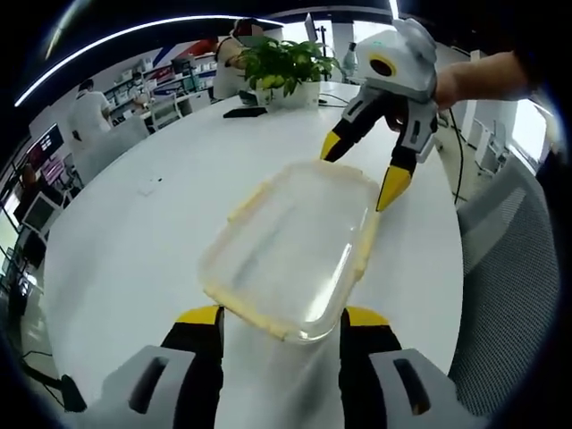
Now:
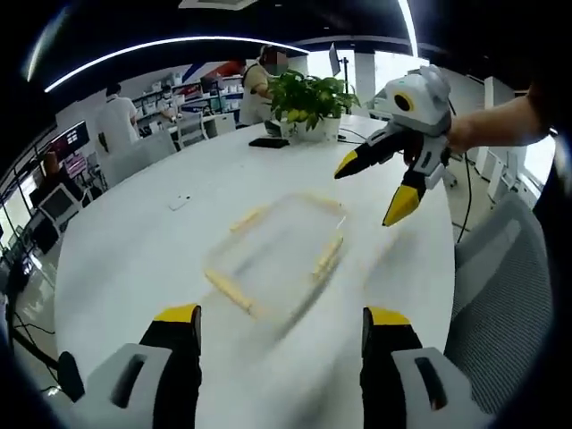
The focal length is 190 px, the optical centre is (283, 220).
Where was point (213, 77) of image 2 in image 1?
[184, 57]
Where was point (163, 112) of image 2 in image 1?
[135, 99]
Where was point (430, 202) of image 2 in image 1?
[424, 165]
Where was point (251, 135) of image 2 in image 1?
[226, 107]
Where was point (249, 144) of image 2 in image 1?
[224, 116]
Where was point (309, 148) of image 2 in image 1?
[289, 114]
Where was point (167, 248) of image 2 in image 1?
[143, 239]
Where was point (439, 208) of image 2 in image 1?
[435, 173]
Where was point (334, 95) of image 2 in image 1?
[312, 58]
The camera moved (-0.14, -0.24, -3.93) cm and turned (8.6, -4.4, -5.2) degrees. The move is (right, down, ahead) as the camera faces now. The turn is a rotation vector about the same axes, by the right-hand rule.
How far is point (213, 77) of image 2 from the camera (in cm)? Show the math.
Same point in image 1: (184, 57)
Lens distortion: too large to triangulate
Depth ≈ 333.8 cm
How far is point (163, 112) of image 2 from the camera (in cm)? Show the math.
Same point in image 1: (135, 99)
Lens distortion: too large to triangulate
Depth ≈ 328.0 cm
